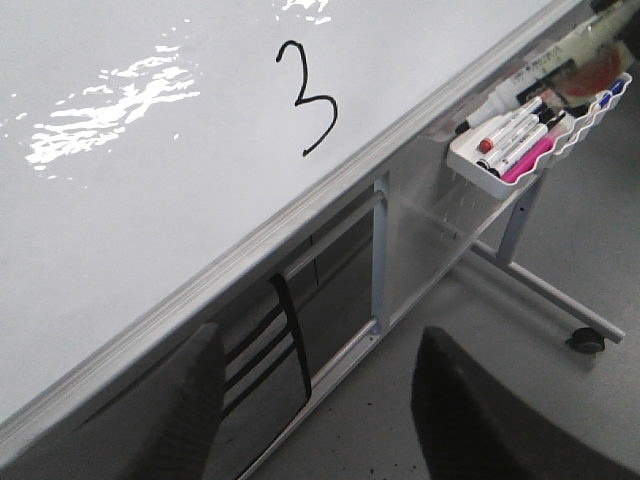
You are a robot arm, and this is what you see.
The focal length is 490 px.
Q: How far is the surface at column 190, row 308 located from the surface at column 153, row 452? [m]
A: Around 0.235 metres.
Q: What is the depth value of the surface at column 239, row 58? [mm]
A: Around 302 millimetres.
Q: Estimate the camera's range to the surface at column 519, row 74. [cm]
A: Around 22.7 centimetres.
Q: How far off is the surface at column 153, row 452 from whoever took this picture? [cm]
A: Around 6.7 centimetres.
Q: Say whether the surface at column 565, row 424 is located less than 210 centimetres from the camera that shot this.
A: Yes.
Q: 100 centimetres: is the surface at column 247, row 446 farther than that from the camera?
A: No.
